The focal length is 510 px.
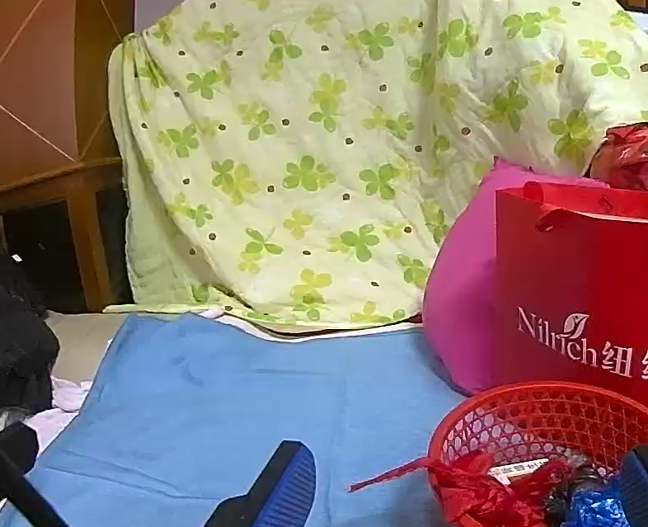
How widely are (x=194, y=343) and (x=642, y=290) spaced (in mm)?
840

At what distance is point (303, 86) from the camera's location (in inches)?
51.39

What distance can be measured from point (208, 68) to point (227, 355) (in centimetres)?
81.1

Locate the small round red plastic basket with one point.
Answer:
(557, 512)

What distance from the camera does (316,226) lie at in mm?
1313

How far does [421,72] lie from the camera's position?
124.8cm

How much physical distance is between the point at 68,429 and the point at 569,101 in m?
1.09

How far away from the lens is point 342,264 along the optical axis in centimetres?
125.8

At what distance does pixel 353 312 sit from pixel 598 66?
75.4 centimetres

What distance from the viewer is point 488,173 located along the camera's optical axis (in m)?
0.99

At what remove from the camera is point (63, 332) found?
1147 mm

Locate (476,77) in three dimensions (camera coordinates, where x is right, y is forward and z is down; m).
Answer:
(0.302, 0.985, -0.400)

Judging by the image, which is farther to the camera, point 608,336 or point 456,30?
point 456,30

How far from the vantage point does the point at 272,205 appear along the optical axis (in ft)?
4.36

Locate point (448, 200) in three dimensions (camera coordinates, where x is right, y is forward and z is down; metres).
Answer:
(0.292, 1.164, -0.151)

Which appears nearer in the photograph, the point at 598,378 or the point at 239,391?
the point at 598,378

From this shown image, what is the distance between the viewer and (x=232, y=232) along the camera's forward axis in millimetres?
1281

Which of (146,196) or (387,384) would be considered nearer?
(387,384)
